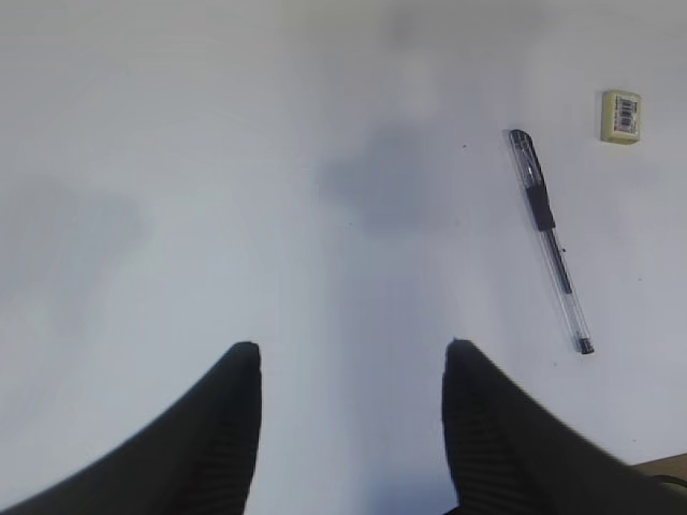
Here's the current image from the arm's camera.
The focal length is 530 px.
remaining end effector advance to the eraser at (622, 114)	261mm
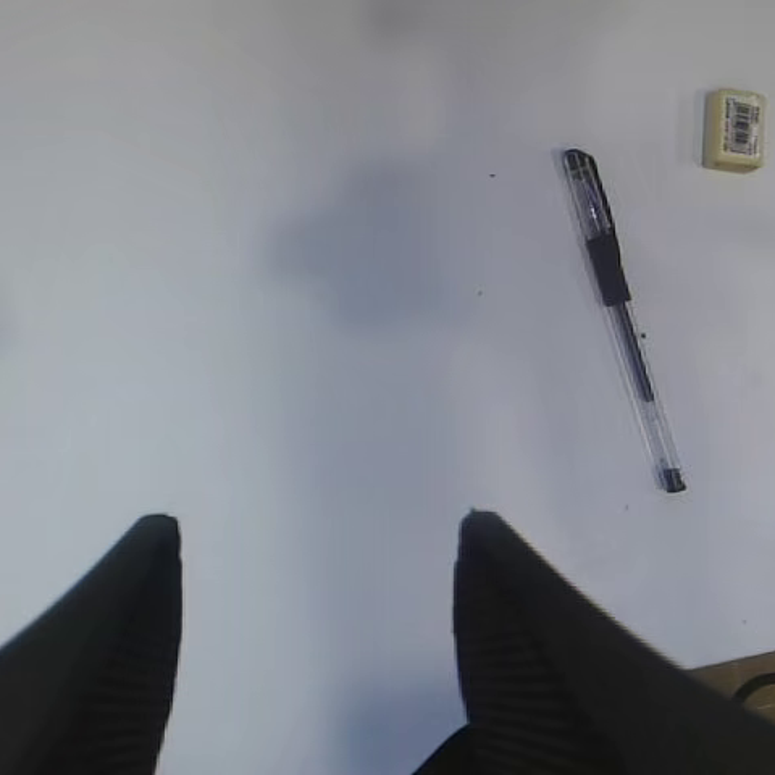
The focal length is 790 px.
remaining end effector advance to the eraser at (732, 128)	259mm
